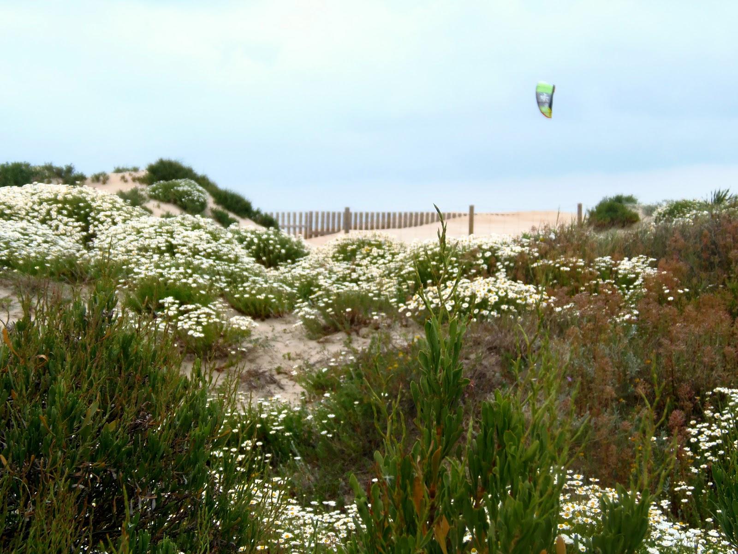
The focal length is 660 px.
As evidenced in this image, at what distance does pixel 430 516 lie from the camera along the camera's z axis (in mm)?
1922

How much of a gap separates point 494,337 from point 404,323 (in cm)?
231

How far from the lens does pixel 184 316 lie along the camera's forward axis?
24.3 feet

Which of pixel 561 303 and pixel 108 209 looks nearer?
pixel 561 303

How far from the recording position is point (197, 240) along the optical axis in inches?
452

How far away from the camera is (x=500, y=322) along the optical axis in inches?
287

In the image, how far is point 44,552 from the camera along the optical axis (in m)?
2.29

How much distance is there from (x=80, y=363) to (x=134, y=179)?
22.8 m

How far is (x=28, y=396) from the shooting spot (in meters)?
2.67

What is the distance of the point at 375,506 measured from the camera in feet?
5.91

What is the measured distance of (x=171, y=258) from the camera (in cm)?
1075

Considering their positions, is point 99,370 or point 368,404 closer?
point 99,370

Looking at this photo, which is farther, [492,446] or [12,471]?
[12,471]

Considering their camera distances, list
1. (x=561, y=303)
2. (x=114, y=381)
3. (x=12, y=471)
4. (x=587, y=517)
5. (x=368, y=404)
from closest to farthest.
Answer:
(x=12, y=471), (x=114, y=381), (x=587, y=517), (x=368, y=404), (x=561, y=303)

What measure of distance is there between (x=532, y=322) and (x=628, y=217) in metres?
15.6

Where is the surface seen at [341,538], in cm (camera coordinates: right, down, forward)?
(-15, 142, 360)

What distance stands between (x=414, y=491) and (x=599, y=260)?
8.24 meters

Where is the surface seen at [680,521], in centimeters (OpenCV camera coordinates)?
(201, 158, 426)

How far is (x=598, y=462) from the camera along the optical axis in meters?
4.85

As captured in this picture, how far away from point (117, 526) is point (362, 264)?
963cm

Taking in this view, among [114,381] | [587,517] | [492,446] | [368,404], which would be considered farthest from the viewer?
[368,404]

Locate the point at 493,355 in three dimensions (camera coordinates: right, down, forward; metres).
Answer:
(1.18, 0.74, 6.29)

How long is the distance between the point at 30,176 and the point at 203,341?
18521 millimetres
